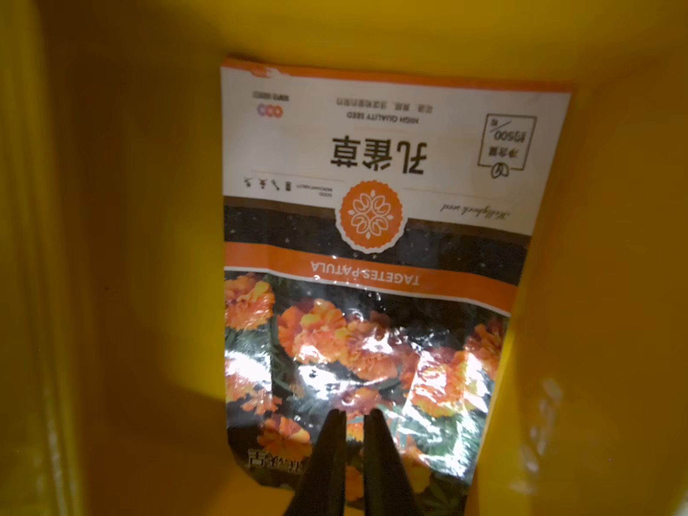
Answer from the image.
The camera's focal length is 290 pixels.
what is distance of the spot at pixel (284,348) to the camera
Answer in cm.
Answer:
~12.5 cm
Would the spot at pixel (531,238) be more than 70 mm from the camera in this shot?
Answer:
yes
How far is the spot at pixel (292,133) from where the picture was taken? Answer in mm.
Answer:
~103 mm
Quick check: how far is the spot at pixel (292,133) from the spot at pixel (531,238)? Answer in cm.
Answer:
~9.1 cm
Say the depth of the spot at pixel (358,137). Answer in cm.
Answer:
~9.9 cm
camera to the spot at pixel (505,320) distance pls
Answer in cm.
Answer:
~11.1 cm
